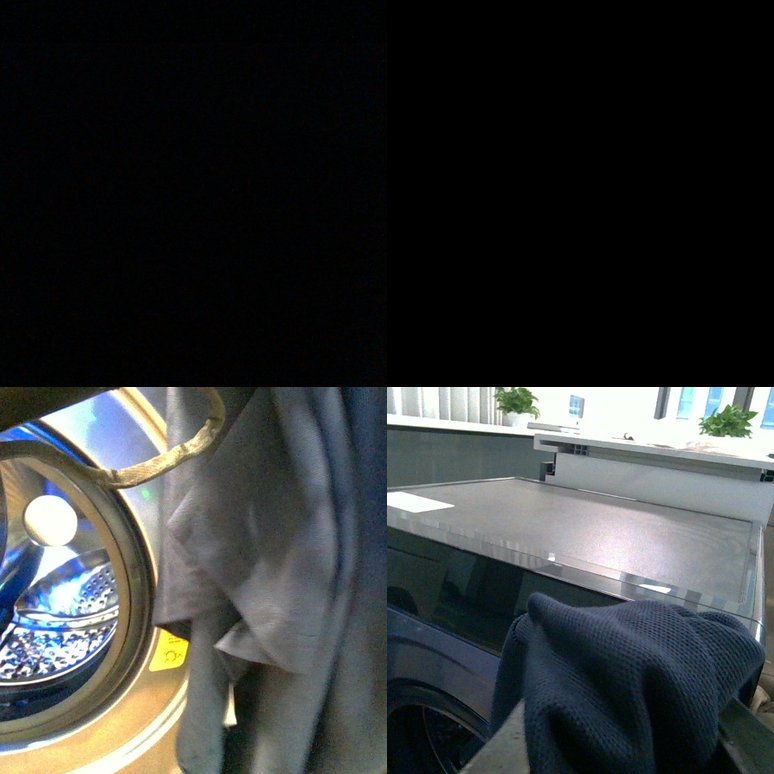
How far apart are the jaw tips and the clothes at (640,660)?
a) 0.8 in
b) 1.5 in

b

